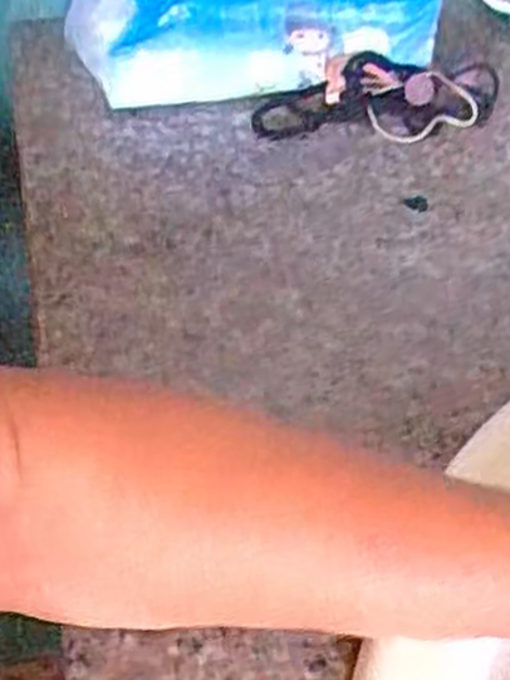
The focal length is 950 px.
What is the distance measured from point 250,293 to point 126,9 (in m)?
0.184

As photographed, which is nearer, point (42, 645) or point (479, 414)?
point (479, 414)

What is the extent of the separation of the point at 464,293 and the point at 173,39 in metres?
0.214

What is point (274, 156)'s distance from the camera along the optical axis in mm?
526

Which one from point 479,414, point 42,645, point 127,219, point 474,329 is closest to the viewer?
point 479,414

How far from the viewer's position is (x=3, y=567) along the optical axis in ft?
0.973

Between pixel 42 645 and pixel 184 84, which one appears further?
pixel 42 645

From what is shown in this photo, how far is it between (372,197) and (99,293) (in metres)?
0.148

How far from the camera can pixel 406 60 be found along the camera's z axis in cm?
55.9

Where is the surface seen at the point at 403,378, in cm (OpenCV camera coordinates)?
(6.5, 1.7, 42.0)

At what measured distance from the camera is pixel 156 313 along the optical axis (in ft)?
1.452

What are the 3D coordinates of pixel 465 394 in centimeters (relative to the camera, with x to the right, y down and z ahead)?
(8.9, 2.3, 40.8)

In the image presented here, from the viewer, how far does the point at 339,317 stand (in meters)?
0.444

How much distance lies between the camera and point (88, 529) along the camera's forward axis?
0.291m

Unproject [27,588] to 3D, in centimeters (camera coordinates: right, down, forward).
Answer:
(-7.4, 8.0, 30.1)

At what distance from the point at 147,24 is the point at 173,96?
3.7cm

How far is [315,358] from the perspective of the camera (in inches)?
16.80

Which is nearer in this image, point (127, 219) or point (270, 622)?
point (270, 622)

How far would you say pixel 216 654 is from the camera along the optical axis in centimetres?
31.7

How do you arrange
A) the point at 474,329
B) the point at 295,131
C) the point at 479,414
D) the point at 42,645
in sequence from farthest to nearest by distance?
1. the point at 42,645
2. the point at 295,131
3. the point at 474,329
4. the point at 479,414

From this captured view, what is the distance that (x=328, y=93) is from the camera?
550mm

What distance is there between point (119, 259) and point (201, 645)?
8.30 inches

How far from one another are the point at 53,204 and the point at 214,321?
0.118m
